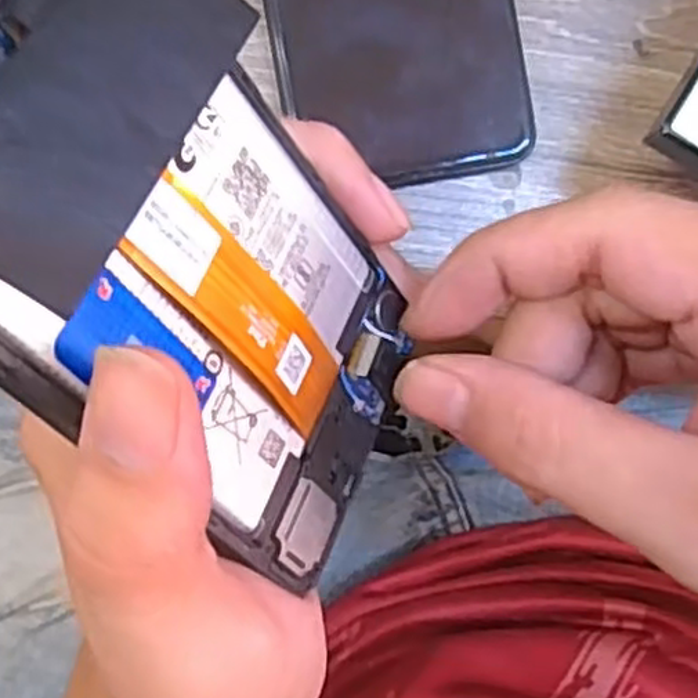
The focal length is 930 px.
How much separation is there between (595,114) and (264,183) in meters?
0.158

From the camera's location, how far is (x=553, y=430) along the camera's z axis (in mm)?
192

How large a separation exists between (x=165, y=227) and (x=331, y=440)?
65 mm

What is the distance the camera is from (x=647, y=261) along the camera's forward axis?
0.184 m

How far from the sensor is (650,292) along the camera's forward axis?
18.5 cm

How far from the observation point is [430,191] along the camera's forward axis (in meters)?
0.300

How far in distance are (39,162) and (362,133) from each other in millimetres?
171

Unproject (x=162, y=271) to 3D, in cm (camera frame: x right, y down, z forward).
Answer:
(-3.2, -1.3, 15.6)

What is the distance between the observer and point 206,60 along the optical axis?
0.141 metres

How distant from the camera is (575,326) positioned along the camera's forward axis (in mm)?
211

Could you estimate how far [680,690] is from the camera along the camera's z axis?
340mm

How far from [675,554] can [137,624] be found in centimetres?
10.1

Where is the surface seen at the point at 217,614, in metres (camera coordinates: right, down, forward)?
(-0.023, 0.045, 0.158)

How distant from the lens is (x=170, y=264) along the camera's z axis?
15.7cm

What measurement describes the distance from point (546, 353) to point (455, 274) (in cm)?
2.8

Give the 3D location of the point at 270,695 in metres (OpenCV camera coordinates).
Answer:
(-0.015, 0.065, 0.174)

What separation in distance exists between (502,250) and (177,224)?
0.074 m

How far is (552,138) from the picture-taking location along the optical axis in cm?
29.8
